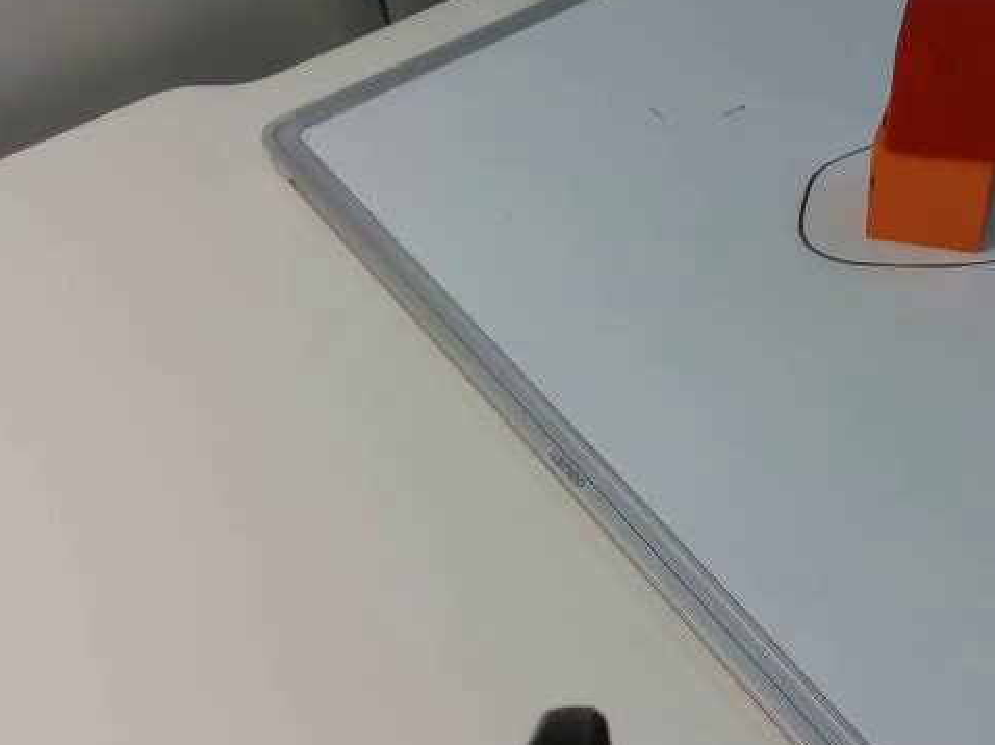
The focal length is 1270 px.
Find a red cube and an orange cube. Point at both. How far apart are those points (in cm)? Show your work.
Red cube: at (958, 67), depth ≈ 49.9 cm
Orange cube: at (931, 196), depth ≈ 53.9 cm
Offset across the image ≈ 4.2 cm
Depth offset = 53.9 − 49.9 = 4.0 cm
Straight-line distance = √(offset across the image² + depth offset²) = √(4.2² + 4.0²) = 5.8 cm
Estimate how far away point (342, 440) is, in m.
0.523
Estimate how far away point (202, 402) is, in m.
0.544
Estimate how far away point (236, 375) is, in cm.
55.3
